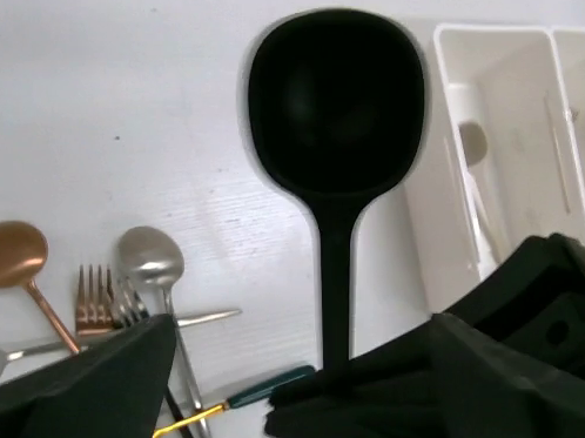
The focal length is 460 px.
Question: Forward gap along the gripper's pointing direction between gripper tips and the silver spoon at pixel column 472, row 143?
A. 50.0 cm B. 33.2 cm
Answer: B. 33.2 cm

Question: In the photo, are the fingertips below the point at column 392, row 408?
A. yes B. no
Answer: B. no

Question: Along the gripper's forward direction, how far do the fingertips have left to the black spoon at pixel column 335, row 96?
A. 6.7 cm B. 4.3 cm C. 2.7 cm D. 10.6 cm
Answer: C. 2.7 cm

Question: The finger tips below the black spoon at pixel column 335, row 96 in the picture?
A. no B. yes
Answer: B. yes

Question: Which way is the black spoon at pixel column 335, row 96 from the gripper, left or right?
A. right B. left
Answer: A. right

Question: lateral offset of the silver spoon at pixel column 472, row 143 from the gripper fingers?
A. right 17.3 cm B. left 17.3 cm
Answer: A. right 17.3 cm

